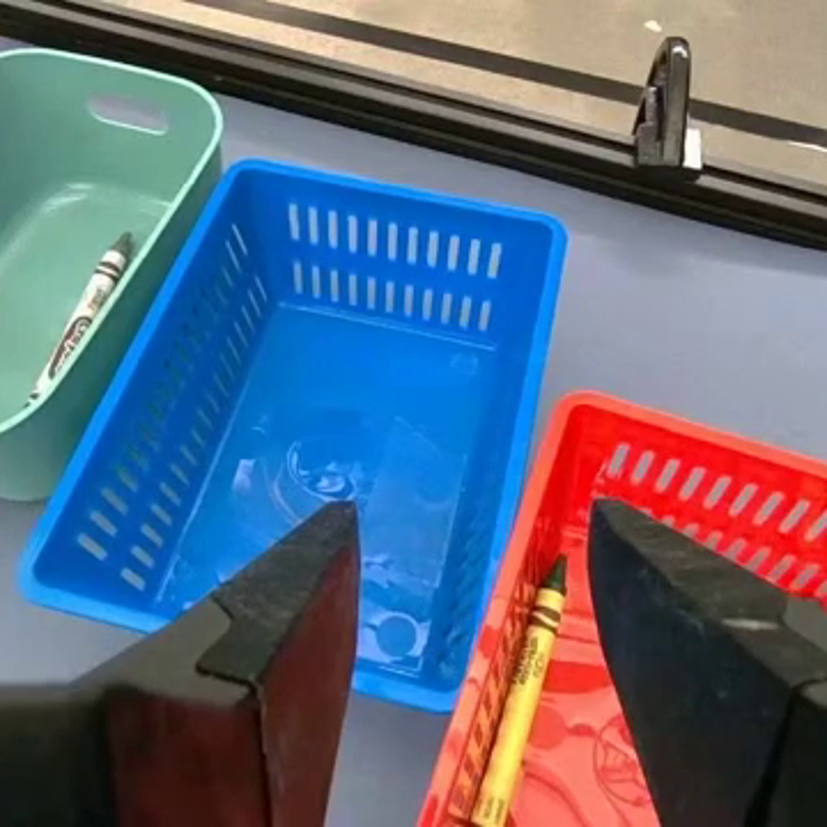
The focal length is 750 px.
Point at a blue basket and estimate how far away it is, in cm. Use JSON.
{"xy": [311, 437], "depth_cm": 25.7}
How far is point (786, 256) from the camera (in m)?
0.30
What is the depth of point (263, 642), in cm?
6.5
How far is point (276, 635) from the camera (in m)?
0.07
